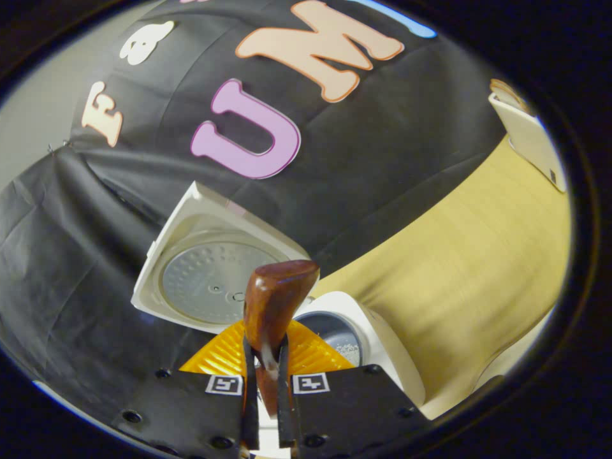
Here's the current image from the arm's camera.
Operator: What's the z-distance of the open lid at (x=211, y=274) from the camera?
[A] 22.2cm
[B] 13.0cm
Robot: A
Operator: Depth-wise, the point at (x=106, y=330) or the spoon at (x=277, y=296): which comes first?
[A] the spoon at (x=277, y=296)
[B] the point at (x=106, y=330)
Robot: A
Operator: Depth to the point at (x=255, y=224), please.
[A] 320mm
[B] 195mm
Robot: B
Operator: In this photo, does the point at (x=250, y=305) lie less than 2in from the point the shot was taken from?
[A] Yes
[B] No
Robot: B
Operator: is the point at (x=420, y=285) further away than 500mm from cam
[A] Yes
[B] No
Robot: B
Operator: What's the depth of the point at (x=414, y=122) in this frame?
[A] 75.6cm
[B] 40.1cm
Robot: B
